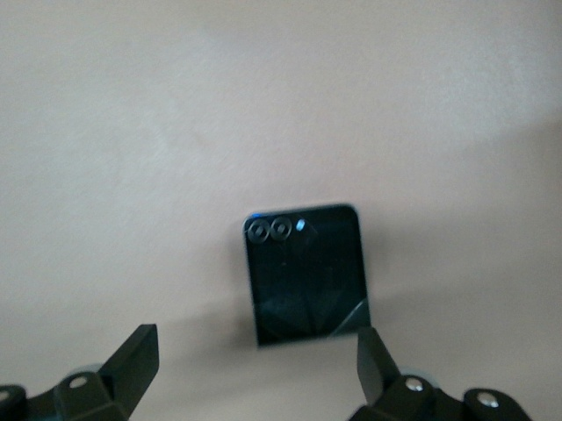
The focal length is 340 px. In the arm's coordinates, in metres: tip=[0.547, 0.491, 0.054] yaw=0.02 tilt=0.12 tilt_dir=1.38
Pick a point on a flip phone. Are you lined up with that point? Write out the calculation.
Flip phone: pixel (306, 274)
Going straight down, the gripper lands at: (263, 304)
Error right in the image ≈ 0.027 m
Error up in the image ≈ 0.018 m
Image right, in the arm's axes = (cos(yaw), sin(yaw)) = (cos(0.02), sin(0.02)) = (1.000, 0.020)
Image up, in the arm's axes = (-sin(yaw), cos(yaw)) = (-0.020, 1.000)
Move = error right × image right + error up × image up = 0.027 × (1.000, 0.020) + 0.018 × (-0.020, 1.000) = (0.027, 0.019) m
Goal = tip + move = (0.547, 0.491) + (0.027, 0.019) = (0.574, 0.510) m
Distance to move = √(0.027² + 0.019²) = 0.033 m
Lined up (within 0.02 m)? 0.033 ≥ 0.02, so no
